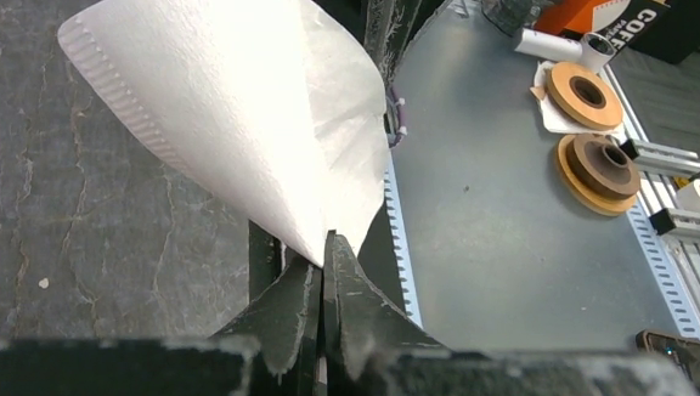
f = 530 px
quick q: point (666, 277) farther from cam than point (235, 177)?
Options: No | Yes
Yes
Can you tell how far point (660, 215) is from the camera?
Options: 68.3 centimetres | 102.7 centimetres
68.3 centimetres
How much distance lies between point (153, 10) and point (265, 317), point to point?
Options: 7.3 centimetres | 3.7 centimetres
7.3 centimetres
